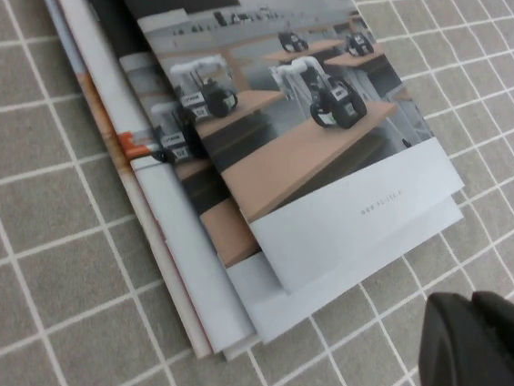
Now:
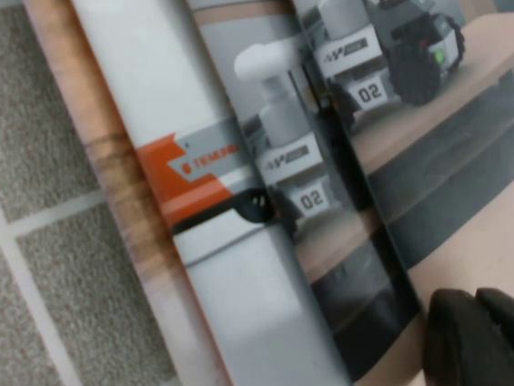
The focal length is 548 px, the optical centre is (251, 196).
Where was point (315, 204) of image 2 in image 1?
[182, 154]
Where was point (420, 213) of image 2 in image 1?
[228, 162]
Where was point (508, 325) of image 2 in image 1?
on the gripper
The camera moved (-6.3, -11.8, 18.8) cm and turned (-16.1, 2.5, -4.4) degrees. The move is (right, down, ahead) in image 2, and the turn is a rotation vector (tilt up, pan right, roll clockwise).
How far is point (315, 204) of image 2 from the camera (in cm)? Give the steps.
In image 1: (182, 154)
Lens distortion: small
With the camera's turn undone = (182, 154) rotated by (16.1, -2.5, 4.4) degrees = (162, -16)
Parallax in y = -16 - 204 = -220 px
Pixels from centre = -16 - 196 = -212 px
Depth = (focal length * move down - pixels from centre * move ahead) / parallax = (548 * (-11.8) - (-212) * 18.8) / (-220) = (-6466.4 - (-3985.6)) / (-220) = -2480.8 / (-220) = 11.3 cm
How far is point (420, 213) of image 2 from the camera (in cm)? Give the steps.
In image 1: (228, 162)
Lens distortion: small
With the camera's turn undone = (228, 162) rotated by (16.1, -2.5, 4.4) degrees = (211, -3)
Parallax in y = -3 - 213 = -216 px
Pixels from centre = -3 - 196 = -199 px
Depth = (focal length * move down - pixels from centre * move ahead) / parallax = (548 * (-11.8) - (-199) * 18.8) / (-216) = (-6466.4 - (-3741.2)) / (-216) = -2725.2 / (-216) = 12.6 cm
